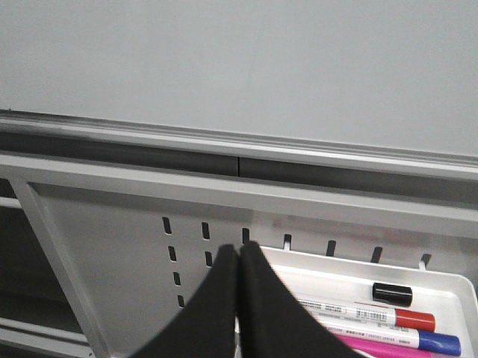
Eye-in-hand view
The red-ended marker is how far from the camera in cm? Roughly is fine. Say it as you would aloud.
thirty-one centimetres
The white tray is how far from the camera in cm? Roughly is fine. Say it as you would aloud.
thirty-two centimetres
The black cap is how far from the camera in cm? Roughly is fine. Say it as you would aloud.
thirty-two centimetres
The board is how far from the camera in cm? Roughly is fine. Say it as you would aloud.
twenty-four centimetres
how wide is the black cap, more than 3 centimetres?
no
